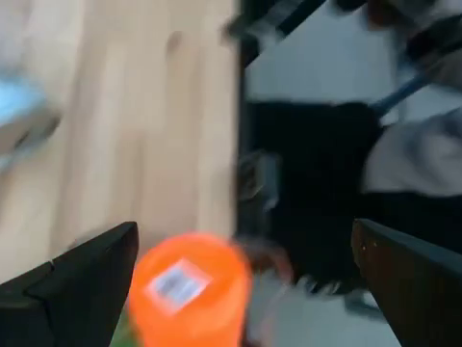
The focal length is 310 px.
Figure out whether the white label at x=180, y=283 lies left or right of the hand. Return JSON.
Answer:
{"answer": "left"}
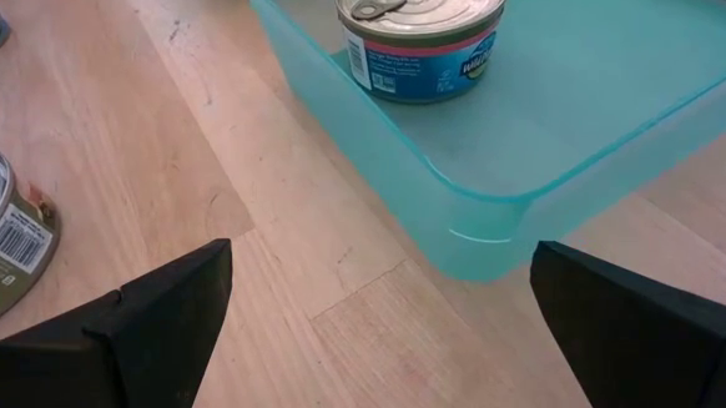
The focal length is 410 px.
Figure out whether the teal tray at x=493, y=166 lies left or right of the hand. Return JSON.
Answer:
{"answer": "right"}
